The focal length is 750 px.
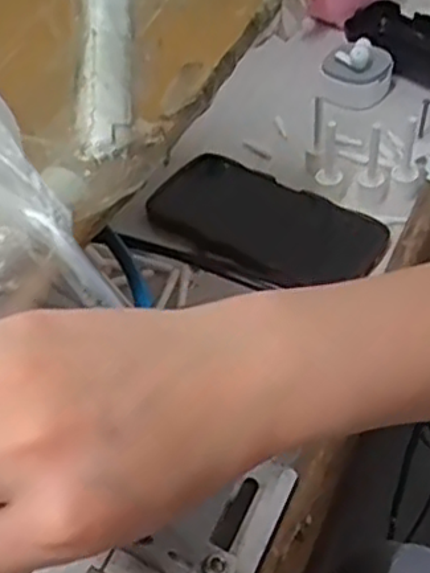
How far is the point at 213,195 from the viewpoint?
56.4 centimetres

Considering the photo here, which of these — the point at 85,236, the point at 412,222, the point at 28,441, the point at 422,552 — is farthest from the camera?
the point at 422,552

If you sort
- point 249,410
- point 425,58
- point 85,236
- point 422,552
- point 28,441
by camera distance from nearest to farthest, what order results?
1. point 28,441
2. point 249,410
3. point 85,236
4. point 422,552
5. point 425,58

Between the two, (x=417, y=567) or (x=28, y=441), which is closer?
(x=28, y=441)

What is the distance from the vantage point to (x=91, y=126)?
0.358m

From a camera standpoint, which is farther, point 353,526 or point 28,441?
point 353,526

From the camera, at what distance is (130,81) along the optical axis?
0.396m

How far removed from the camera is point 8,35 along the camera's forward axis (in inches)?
17.49

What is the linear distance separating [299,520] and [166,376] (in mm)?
205

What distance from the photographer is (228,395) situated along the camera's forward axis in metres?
0.214

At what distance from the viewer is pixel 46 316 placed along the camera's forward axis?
8.49 inches

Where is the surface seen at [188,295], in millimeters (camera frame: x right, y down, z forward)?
(-18, 7, 514)

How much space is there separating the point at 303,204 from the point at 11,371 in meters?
0.379

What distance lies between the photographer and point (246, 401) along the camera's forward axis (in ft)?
0.709

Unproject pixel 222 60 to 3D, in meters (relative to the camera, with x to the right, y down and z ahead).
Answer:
(0.004, -0.119, 0.410)

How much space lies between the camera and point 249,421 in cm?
21.7

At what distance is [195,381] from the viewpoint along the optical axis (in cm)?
21.1

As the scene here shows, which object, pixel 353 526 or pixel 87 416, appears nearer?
pixel 87 416

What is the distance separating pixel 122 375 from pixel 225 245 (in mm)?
334

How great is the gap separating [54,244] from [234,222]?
0.292 metres

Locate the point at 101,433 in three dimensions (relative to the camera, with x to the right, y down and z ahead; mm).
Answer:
(-30, 39, 195)

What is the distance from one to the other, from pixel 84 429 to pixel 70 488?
0.016 metres

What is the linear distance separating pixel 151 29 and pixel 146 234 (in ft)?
0.556
